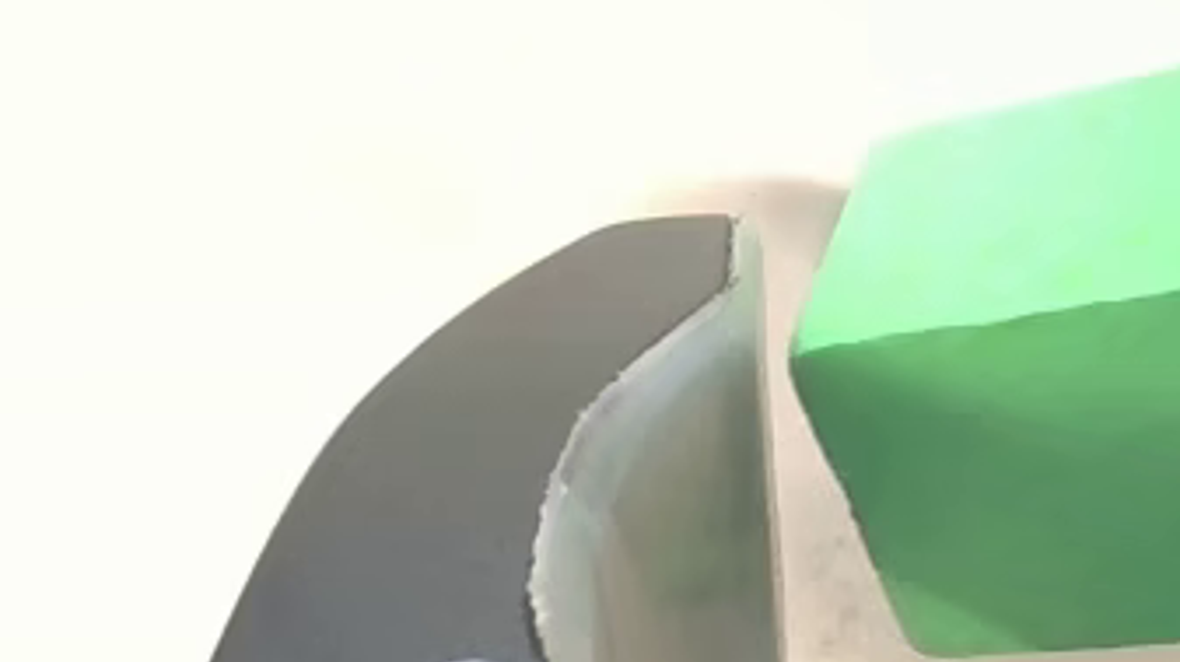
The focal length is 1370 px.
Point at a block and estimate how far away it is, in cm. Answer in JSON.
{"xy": [1048, 338], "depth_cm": 11.0}
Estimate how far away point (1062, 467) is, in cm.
11.6
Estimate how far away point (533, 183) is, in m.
0.17
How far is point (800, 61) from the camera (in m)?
0.15
